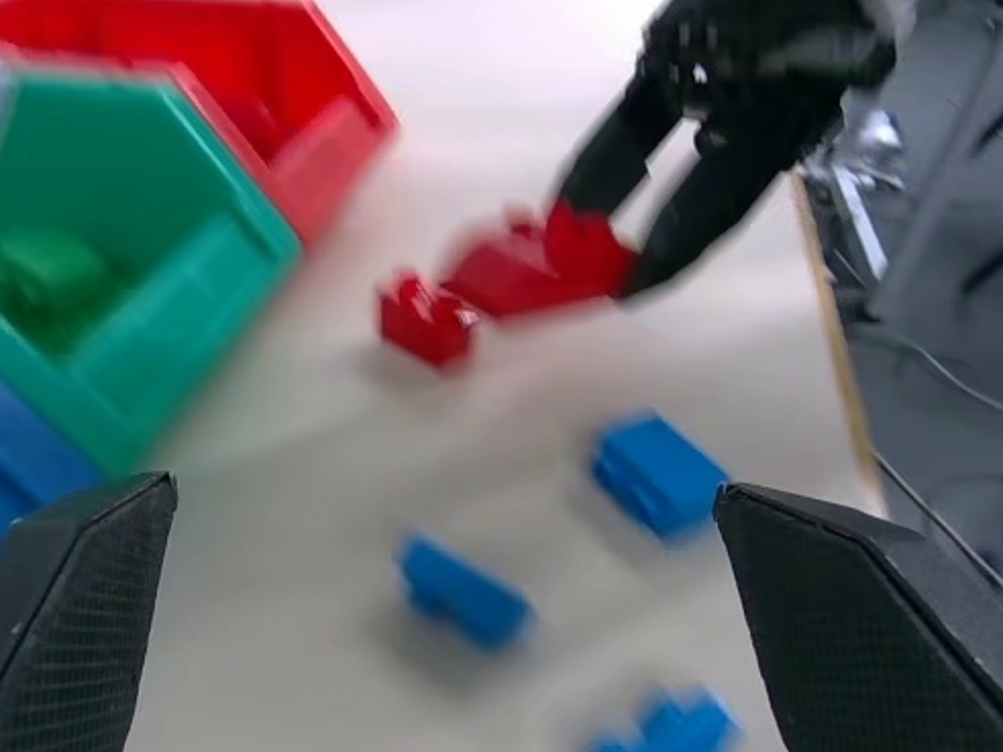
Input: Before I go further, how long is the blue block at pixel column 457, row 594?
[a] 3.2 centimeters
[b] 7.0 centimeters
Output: a
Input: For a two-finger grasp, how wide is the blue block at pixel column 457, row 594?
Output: 1.4 centimeters
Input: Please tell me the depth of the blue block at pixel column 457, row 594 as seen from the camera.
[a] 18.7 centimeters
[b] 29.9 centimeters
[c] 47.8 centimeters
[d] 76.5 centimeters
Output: a
